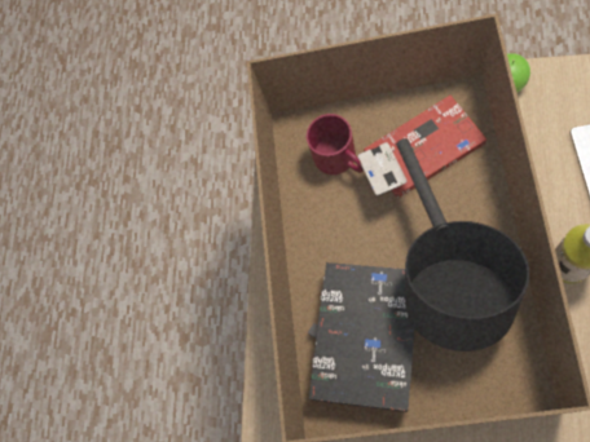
Estimate depth: point column 436, row 88.
Options: 1.130 m | 0.403 m | 0.675 m | 1.894 m
Answer: 1.130 m
Where along the depth axis is the card at column 382, row 168, counting from the camera?
Options: 0.267 m | 0.522 m | 1.019 m | 0.137 m
Answer: 1.019 m
Can you tell me which is farther away, the pot at column 459, row 275 or point column 272, row 104?
Options: the pot at column 459, row 275 | point column 272, row 104
Answer: point column 272, row 104
